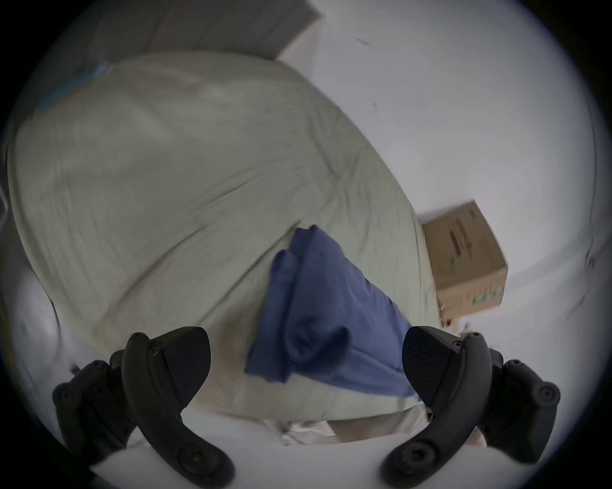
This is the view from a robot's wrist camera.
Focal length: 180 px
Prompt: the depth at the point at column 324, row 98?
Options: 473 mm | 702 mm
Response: 702 mm

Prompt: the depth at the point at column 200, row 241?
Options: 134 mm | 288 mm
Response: 134 mm

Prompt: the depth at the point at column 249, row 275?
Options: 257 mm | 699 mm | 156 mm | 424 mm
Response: 156 mm

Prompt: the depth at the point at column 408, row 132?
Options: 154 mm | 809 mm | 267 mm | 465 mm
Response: 809 mm

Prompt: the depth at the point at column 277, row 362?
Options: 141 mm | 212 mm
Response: 141 mm

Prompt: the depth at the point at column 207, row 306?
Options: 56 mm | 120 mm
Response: 120 mm

